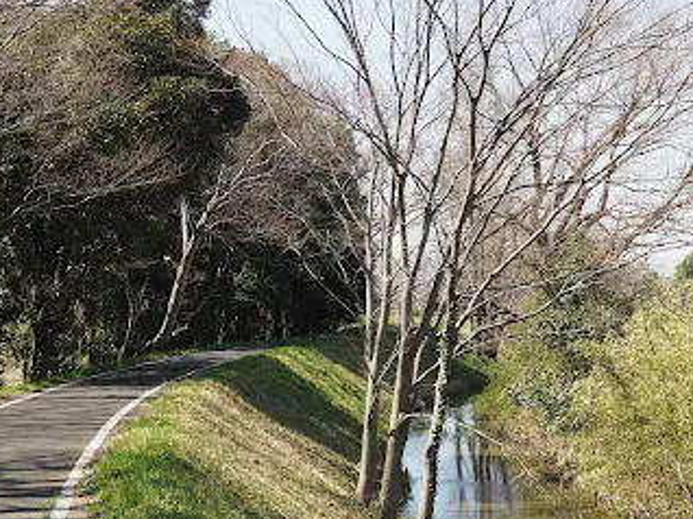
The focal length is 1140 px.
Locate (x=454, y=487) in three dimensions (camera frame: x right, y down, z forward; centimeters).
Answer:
(262, 559, 2815)

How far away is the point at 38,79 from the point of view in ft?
79.1

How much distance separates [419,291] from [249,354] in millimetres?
15672

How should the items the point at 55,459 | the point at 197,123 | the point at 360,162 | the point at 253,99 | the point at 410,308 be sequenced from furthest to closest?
the point at 197,123 → the point at 253,99 → the point at 360,162 → the point at 410,308 → the point at 55,459

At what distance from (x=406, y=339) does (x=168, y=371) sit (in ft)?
44.1

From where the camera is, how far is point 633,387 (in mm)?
18931

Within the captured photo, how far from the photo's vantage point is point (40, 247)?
98.2 feet

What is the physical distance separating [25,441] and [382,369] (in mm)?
7269

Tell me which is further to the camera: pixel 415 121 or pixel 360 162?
pixel 360 162

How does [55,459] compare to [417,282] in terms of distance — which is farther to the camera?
[417,282]

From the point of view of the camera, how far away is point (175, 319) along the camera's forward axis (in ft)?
138

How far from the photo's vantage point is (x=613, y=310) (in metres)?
25.3

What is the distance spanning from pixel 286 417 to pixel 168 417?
9.51 metres

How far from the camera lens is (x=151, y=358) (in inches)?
1392

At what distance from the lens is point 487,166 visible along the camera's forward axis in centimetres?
1685

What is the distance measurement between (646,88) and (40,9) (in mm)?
8793

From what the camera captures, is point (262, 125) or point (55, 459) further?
point (262, 125)

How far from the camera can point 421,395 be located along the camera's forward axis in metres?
41.0

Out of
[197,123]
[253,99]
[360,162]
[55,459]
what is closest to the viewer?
[55,459]

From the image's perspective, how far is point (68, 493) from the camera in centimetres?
1167

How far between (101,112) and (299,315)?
31.4m

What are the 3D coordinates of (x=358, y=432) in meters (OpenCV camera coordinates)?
(0.34, 5.05, 33.22)

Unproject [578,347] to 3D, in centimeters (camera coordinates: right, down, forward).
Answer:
(475, 183, 2410)
